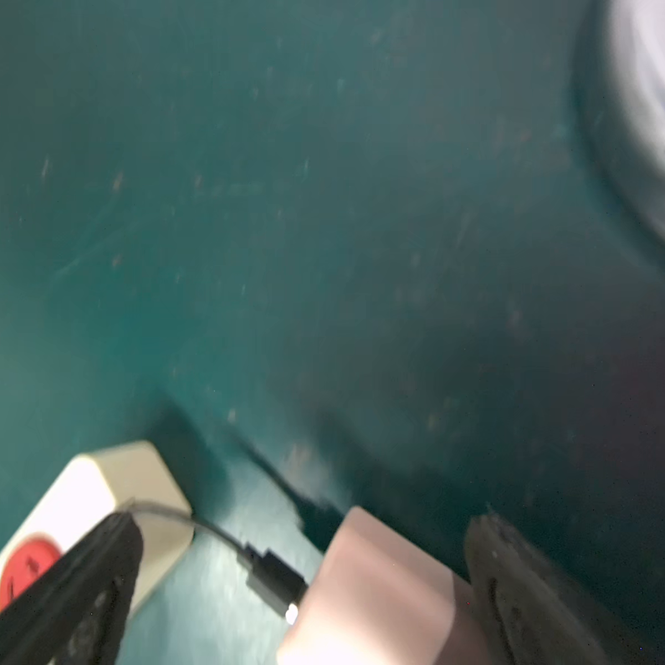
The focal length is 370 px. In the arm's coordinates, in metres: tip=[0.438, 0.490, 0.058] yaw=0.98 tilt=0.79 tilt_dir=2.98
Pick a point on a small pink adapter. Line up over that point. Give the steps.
Small pink adapter: at (373, 588)
Going straight down, the gripper lands at: (340, 506)
Offset right in the picture ≈ 0.018 m
Offset up in the picture ≈ -0.009 m
Picture right, in the arm's axes = (cos(yaw), sin(yaw)) = (cos(0.98), sin(0.98)) = (0.557, 0.830)
Picture up, in the arm's axes = (-sin(yaw), cos(yaw)) = (-0.830, 0.557)
Move = offset right * picture right + offset up * picture up = 0.018 * (0.557, 0.830) + (-0.009) * (-0.830, 0.557) = (0.017, 0.010) m
New position = tip + move = (0.438, 0.490) + (0.017, 0.010) = (0.455, 0.500) m
Distance to move = sqrt(0.017^2 + 0.010^2) = 0.01972 m
Lined up before the move (within 0.02 m)? 0.01972 < 0.02, so yes
